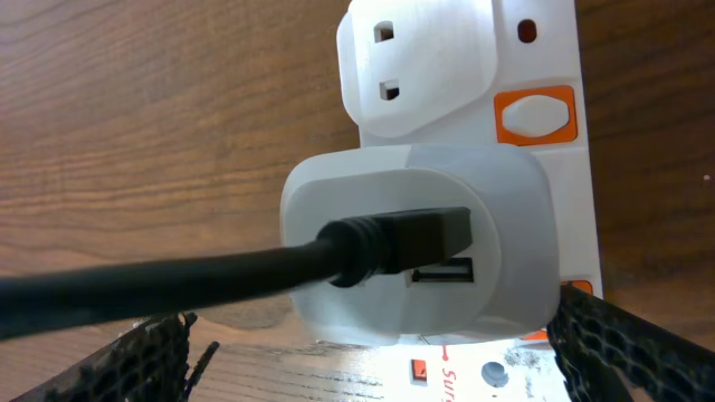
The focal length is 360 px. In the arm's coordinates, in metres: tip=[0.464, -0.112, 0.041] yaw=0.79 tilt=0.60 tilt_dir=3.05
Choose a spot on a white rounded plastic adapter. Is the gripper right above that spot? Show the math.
White rounded plastic adapter: pixel (485, 178)
Spot straight below the gripper: (353, 332)
Gap right in the picture ≈ 0.033 m
Gap up in the picture ≈ 0.039 m
Picture right, in the arm's axes = (cos(yaw), sin(yaw)) = (cos(0.79), sin(0.79)) = (0.704, 0.710)
Picture up, in the arm's axes = (-sin(yaw), cos(yaw)) = (-0.710, 0.704)
Move = gap right · picture right + gap up · picture up = 0.033 · (0.704, 0.710) + 0.039 · (-0.710, 0.704) = (-0.004, 0.051) m
Goal = tip + move = (0.464, -0.112) + (-0.004, 0.051) = (0.460, -0.061) m
Distance to move = √((-0.004)² + 0.051²) = 0.051 m
Lined up (within 0.02 m)? 0.051 ≥ 0.02, so no
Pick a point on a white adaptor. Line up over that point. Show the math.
White adaptor: pixel (460, 67)
Spot straight below the gripper: (353, 332)
Gap right in the picture ≈ 0.025 m
Gap up in the picture ≈ 0.073 m
Picture right, in the arm's axes = (cos(yaw), sin(yaw)) = (cos(0.79), sin(0.79)) = (0.704, 0.710)
Picture up, in the arm's axes = (-sin(yaw), cos(yaw)) = (-0.710, 0.704)
Move = gap right · picture right + gap up · picture up = 0.025 · (0.704, 0.710) + 0.073 · (-0.710, 0.704) = (-0.034, 0.069) m
Goal = tip + move = (0.464, -0.112) + (-0.034, 0.069) = (0.430, -0.043) m
Distance to move = √((-0.034)² + 0.069²) = 0.077 m
Lined up before moving (within 0.02 m)? 0.077 ≥ 0.02, so no
